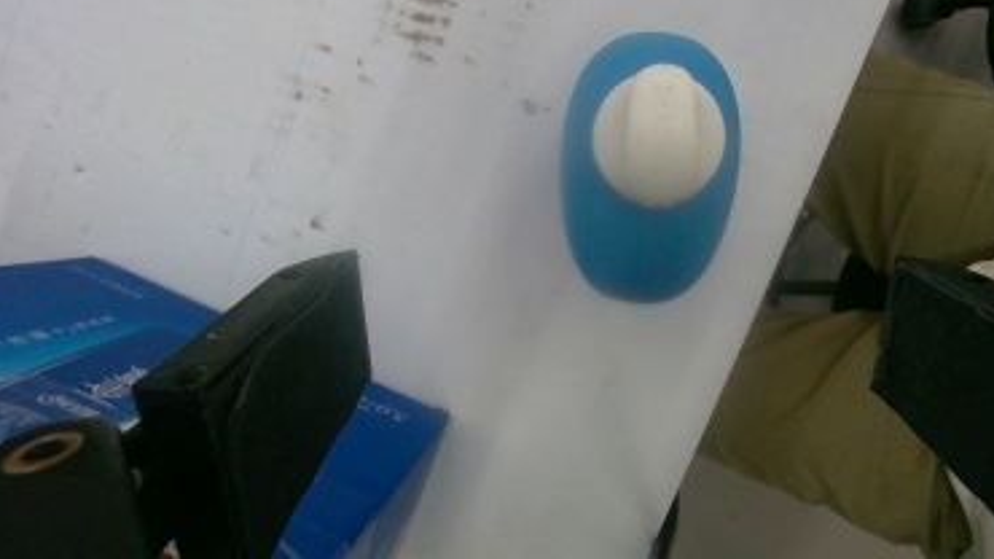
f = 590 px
1. To centre the box at (x=89, y=323) in a zoomed-in view, which direction should the view window pan, right or left?
left
2. If I poke the white cap at (x=659, y=124) on its left side, will it slide toward the centre of the photo?
no
3. If the box at (x=89, y=323) were pushed sideways toward the image's nearest edge, would it go right or left?
left
